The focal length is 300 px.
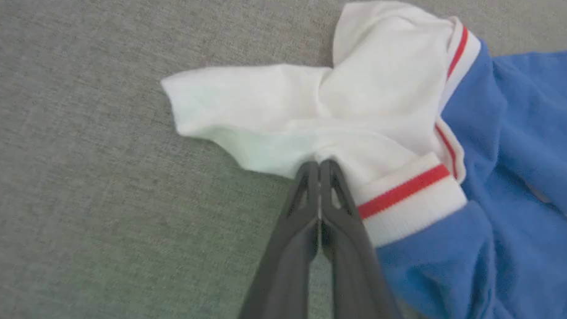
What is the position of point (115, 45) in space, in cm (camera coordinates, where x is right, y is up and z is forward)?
(-6.8, 4.6, 12.4)

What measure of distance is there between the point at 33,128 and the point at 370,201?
0.12m

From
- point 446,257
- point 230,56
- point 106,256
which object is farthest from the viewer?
point 230,56

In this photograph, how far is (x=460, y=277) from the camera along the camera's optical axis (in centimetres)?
9.2

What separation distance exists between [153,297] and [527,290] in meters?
0.16

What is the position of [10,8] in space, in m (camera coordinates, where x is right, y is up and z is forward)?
(-0.108, 0.060, 0.120)

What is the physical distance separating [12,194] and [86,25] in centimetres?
7.0

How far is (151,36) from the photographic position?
12.7 cm

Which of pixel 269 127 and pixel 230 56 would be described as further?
pixel 230 56

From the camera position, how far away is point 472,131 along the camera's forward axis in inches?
5.07

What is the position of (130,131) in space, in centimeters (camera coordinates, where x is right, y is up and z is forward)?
(-5.8, 1.1, 11.8)

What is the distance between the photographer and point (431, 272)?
94 mm

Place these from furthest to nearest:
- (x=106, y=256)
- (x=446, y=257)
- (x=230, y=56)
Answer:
1. (x=230, y=56)
2. (x=106, y=256)
3. (x=446, y=257)

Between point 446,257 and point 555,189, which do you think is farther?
point 555,189

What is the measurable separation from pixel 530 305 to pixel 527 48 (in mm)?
149

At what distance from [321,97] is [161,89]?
64 mm

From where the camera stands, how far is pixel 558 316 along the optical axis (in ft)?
0.42

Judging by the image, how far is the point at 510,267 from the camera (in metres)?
0.12

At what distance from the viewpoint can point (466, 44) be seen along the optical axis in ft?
0.42

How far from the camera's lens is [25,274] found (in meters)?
0.10

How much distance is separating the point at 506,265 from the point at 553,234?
0.04 m

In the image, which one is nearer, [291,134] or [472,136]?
[291,134]

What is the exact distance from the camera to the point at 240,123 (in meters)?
0.11
